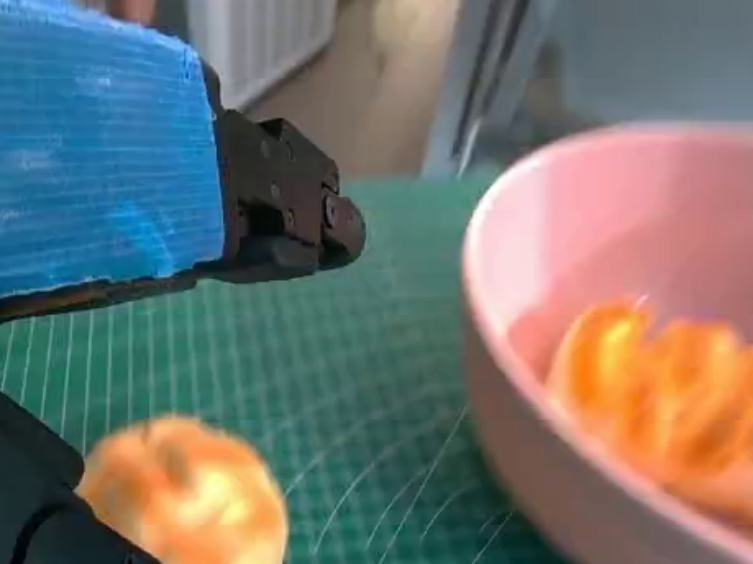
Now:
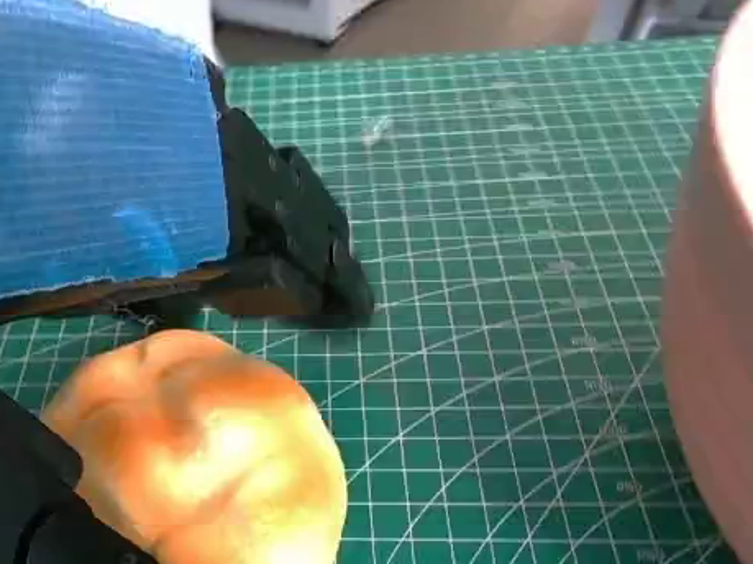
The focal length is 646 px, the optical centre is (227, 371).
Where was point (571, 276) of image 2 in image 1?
[420, 341]
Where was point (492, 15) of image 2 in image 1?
[351, 110]
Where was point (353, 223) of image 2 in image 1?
[269, 311]
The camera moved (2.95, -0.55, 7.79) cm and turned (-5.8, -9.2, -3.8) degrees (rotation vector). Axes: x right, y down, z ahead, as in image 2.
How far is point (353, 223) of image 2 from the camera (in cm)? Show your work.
Match in image 1: (269, 311)
Lens distortion: small
Without the rotation = (269, 311) rotated by (5.8, 9.2, 3.8) degrees = (383, 248)
Shift in x = 383 - 353 = 30 px
Pixels from centre = 383 - 227 = 156 px
Depth = (focal length · move right - pixels from centre · move ahead) / shift = (646 · 2.95 - 156 · 7.79) / 30 = (1905.7 - 1215.24) / 30 = 690.46 / 30 = 23.0 cm
